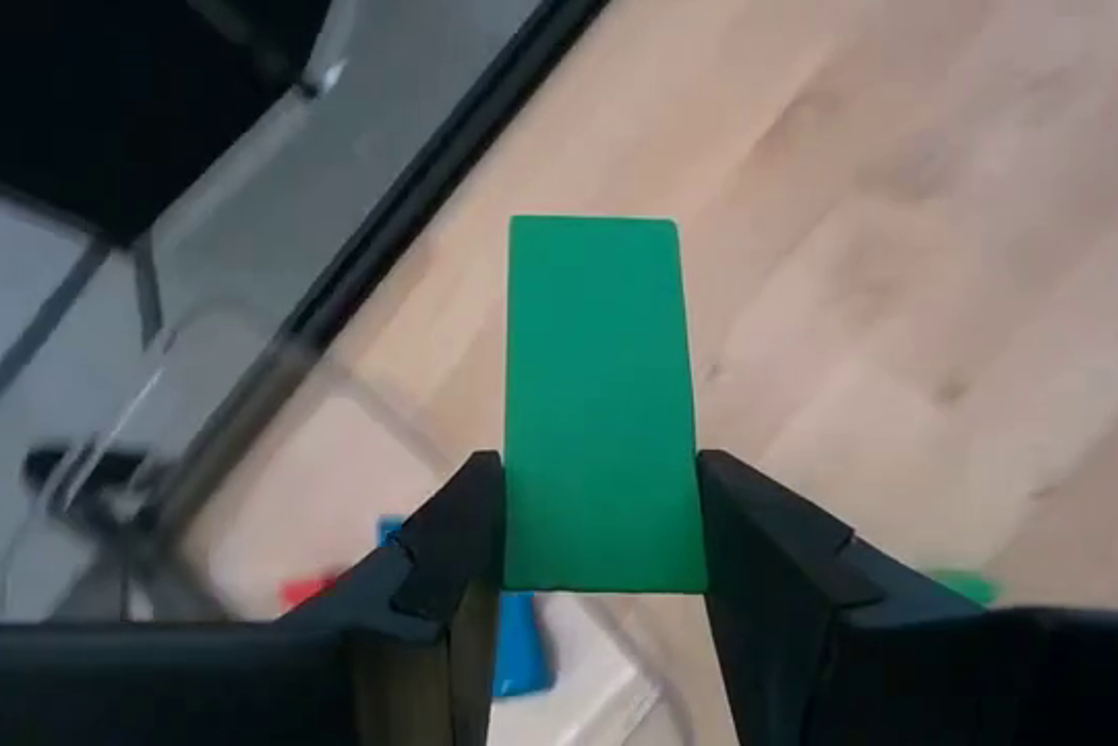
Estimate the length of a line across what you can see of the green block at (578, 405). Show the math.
True span ~ 2.8 cm
Opposite edges: (506, 405), (692, 405)
Span in the image = 692 - 506 = 186 px
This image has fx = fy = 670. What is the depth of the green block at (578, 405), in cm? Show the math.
Depth = focal length * true span / span in the image = 670 * 2.8 / 186 = 10.1 cm
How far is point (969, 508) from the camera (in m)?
0.28
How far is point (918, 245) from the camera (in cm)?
29.6
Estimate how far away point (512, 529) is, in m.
0.10
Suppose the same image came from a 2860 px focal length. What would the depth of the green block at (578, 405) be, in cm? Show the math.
Depth = focal length * true span / span in the image = 2860 * 2.8 / 186 = 43.1 cm
